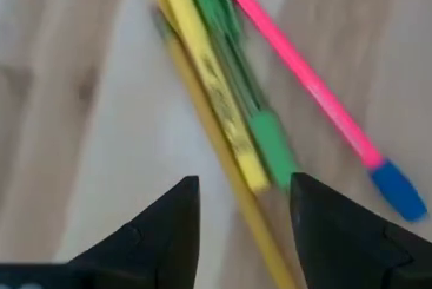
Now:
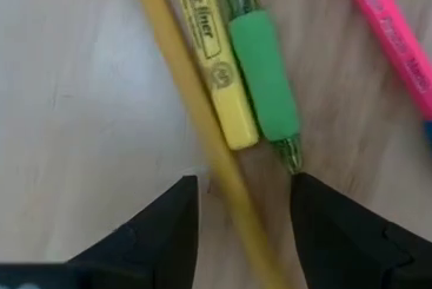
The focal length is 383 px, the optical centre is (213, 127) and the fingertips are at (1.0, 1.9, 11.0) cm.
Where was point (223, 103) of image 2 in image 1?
[244, 162]
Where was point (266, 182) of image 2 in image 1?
[279, 217]
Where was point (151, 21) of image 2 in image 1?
[199, 116]
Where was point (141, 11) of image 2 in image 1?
[194, 109]
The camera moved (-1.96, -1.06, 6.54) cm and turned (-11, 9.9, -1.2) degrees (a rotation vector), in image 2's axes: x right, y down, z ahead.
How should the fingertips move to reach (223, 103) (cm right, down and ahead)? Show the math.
Same point in image 1: (244, 162)
Lens distortion: small
Without the rotation = (244, 162) rotated by (11, -9.9, 1.2) degrees = (177, 88)
Parallax in x = 177 - 223 = -46 px
Pixels from centre = 177 - 213 = -36 px
Depth = (focal length * move right - pixels from centre * move ahead) / parallax = (383 * (-1.96) - (-36) * 6.54) / (-46) = (-750.68 - (-235.44)) / (-46) = -515.24 / (-46) = 11.2 cm
Right of the camera = (x - centre x) * depth / focal length = (223 - 213) * 11.2 / 383 = 0.3 cm
Down from the camera = (y - centre y) * depth / focal length = (103 - 127) * 11.2 / 383 = -0.7 cm
Offset = (right, down, depth) - fingertips = (0.3, -0.7, 11.2) - (1.0, 1.9, 11.0) = (-0.7, -2.6, 0.2) cm
If I closed now, would that point be between the fingertips? no
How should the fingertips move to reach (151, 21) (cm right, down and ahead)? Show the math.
Same point in image 1: (199, 116)
Lens distortion: small
Without the rotation = (199, 116) rotated by (11, -9.9, 1.2) degrees = (131, 39)
Parallax in x = 131 - 151 = -20 px
Pixels from centre = 131 - 213 = -82 px
Depth = (focal length * move right - pixels from centre * move ahead) / parallax = (383 * (-1.96) - (-82) * 6.54) / (-20) = (-750.68 - (-536.28)) / (-20) = -214.4 / (-20) = 10.7 cm
Right of the camera = (x - centre x) * depth / focal length = (151 - 213) * 10.7 / 383 = -1.7 cm
Down from the camera = (y - centre y) * depth / focal length = (21 - 127) * 10.7 / 383 = -3.0 cm
Offset = (right, down, depth) - fingertips = (-1.7, -3.0, 10.7) - (1.0, 1.9, 11.0) = (-2.7, -4.9, -0.3) cm
If I closed now, would that point be between the fingertips? no
